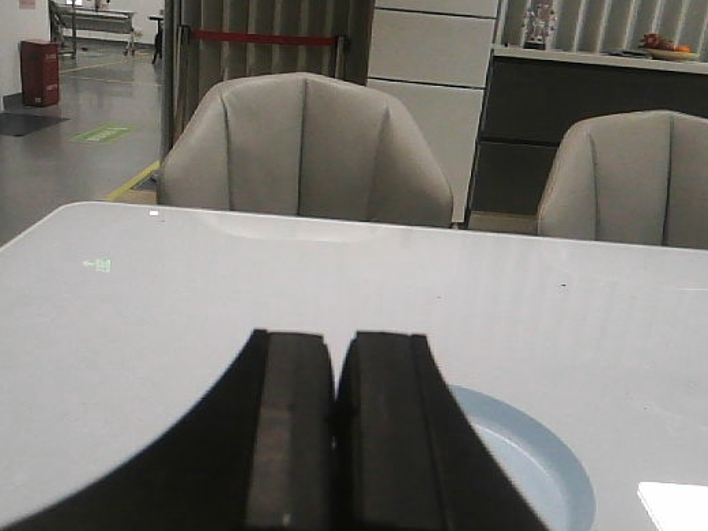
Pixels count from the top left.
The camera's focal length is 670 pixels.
> distance from camera to pixel (157, 228)? Round it.
Pixel (157, 228) sits about 33 in away.
> Check which of pixel (414, 494) and pixel (101, 229) is farther from the camera.
Pixel (101, 229), I'd say.
> Pixel (609, 500) is how far from the camera? Round it.
Roughly 17 in from the viewpoint.
